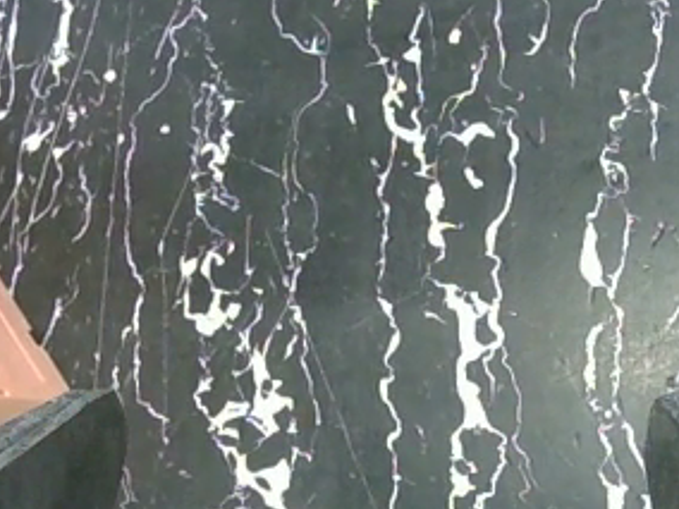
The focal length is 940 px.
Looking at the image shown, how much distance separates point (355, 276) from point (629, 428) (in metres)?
0.139

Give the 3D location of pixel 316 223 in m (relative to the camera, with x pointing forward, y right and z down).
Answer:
(0.440, -0.010, -0.014)

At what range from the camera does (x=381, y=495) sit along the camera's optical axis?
402mm

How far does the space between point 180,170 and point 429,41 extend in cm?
13.9

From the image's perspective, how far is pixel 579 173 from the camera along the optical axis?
15.46 inches

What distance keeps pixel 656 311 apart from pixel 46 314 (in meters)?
0.305

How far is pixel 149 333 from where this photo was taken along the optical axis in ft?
1.532

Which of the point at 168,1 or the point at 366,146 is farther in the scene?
the point at 168,1

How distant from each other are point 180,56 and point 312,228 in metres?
0.122

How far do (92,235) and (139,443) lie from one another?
4.34 inches

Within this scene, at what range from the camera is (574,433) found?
372mm

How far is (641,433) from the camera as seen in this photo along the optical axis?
14.22 inches

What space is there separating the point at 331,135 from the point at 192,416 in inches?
5.81

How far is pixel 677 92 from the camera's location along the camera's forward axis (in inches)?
15.03

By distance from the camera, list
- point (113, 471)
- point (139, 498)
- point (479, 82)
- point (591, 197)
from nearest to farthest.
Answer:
point (113, 471) < point (591, 197) < point (479, 82) < point (139, 498)

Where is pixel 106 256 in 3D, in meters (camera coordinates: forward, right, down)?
(0.487, -0.116, 0.002)

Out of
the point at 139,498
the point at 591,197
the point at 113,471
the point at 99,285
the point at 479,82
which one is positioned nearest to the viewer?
the point at 113,471

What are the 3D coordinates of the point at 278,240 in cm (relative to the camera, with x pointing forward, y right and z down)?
(44.7, -2.8, -0.6)

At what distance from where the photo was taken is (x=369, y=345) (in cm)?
41.7

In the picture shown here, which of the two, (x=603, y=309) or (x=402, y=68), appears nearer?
(x=603, y=309)

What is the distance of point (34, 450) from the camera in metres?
0.120

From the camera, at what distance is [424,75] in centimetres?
43.2

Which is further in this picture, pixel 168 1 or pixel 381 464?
pixel 168 1
